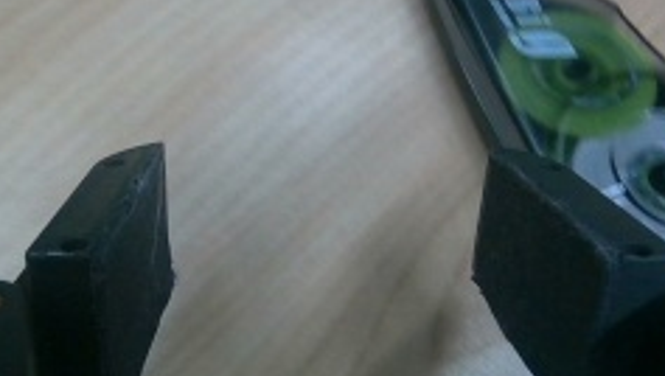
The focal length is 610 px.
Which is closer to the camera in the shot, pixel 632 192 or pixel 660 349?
pixel 660 349

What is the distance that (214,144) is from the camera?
12.8cm

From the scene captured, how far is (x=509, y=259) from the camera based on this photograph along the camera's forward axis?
91 mm

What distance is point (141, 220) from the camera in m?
0.08

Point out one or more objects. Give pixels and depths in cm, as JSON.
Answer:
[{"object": "dispenser", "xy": [632, 119], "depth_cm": 12.4}]

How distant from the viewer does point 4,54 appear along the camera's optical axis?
133 millimetres

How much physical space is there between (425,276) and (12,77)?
100 millimetres

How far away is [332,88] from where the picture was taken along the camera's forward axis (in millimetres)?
137

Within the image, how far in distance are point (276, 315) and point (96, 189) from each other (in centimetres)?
4.8

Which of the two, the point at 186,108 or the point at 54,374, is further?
the point at 186,108

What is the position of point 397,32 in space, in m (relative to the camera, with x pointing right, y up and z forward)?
(0.015, 0.037, 0.145)

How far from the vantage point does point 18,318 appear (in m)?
0.06

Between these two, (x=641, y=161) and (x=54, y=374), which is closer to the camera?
(x=54, y=374)

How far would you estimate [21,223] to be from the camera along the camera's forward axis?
0.12m

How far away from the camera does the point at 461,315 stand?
0.385 feet

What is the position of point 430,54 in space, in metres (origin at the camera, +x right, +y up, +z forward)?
(0.022, 0.031, 0.143)

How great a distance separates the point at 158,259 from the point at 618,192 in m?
0.08

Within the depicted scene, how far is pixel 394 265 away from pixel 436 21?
62 millimetres
